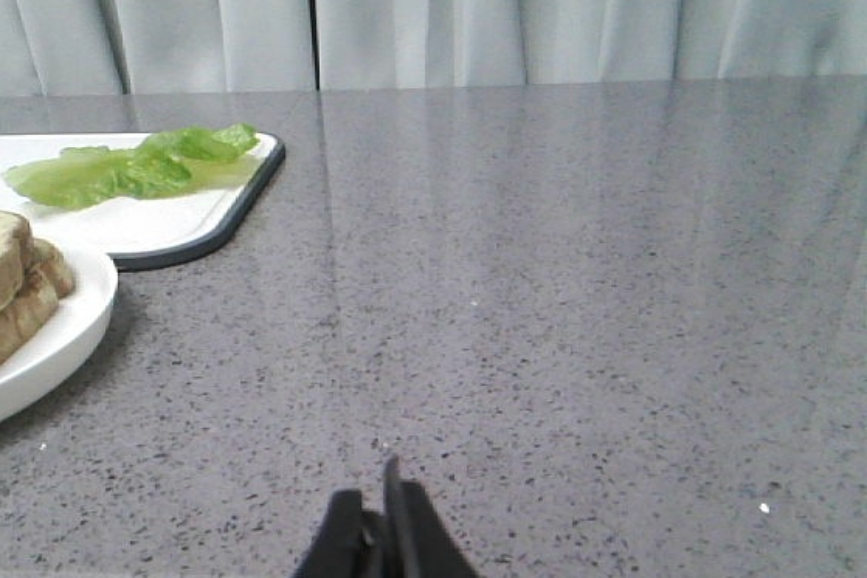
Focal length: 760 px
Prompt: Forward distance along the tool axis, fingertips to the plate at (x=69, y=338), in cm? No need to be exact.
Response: 16 centimeters

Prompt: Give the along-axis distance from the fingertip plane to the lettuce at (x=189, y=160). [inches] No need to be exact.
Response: 15 inches

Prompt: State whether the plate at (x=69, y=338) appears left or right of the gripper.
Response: left

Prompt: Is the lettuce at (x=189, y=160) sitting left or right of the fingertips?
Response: left

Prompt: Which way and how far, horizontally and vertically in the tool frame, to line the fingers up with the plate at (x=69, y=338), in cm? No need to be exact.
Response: 11 centimeters to the left, 3 centimeters down

